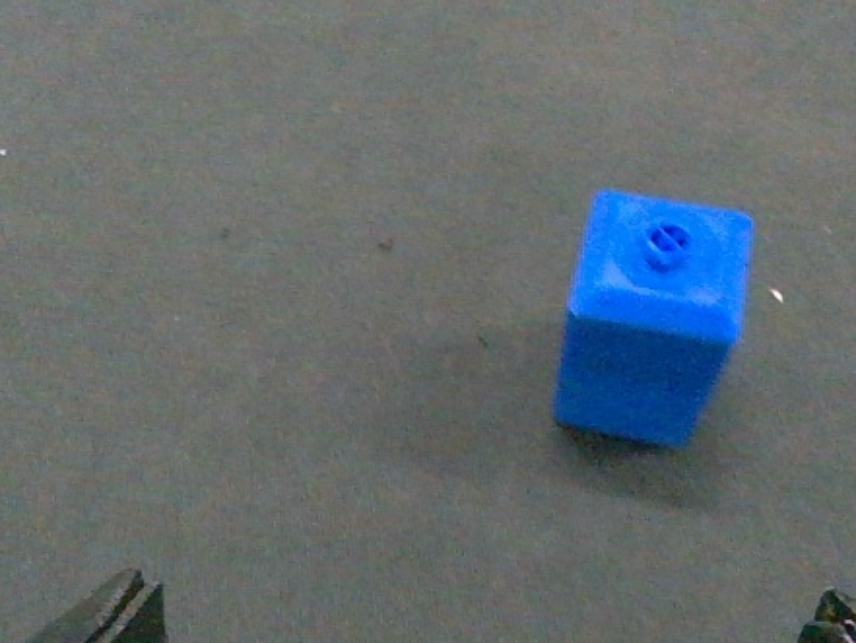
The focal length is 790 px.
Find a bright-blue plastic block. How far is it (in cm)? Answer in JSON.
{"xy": [655, 305], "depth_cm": 21.6}
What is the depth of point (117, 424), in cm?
29.3
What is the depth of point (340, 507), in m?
0.27
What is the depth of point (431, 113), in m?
0.36
